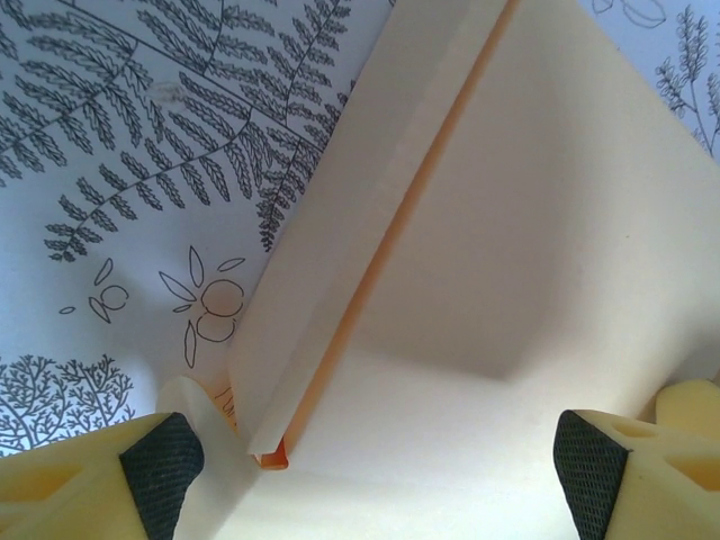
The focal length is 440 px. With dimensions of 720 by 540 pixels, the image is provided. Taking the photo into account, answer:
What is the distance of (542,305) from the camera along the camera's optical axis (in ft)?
0.342

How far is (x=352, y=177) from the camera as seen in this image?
9.1cm

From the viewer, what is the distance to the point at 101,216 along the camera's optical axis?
95mm

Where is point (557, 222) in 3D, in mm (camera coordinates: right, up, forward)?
(44, 11, 98)

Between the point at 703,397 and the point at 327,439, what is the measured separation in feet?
0.362

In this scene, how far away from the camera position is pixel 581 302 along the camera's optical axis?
4.33 inches

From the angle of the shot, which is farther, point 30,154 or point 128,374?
point 128,374

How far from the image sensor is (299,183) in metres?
0.110

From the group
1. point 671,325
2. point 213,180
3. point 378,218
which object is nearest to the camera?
point 378,218

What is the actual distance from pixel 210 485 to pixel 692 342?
14.7 cm

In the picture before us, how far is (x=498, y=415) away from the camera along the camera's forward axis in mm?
108

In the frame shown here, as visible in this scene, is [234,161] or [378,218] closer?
[378,218]

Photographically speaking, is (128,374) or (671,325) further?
(671,325)

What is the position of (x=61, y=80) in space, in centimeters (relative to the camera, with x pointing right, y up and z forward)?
(-5.9, 3.7, 8.5)

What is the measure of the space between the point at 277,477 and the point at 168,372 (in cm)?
4.3

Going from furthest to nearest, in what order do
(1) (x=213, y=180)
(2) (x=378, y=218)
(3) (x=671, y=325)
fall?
(3) (x=671, y=325), (1) (x=213, y=180), (2) (x=378, y=218)

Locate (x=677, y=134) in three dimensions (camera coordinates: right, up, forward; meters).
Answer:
(0.076, 0.033, 0.105)

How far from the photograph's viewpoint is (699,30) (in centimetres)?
14.8

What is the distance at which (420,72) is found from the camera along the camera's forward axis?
0.084 metres

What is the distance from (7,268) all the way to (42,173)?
0.022 meters

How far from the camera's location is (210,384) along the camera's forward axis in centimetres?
11.9

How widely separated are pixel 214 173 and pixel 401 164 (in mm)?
47

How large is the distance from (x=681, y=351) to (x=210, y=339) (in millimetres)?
143
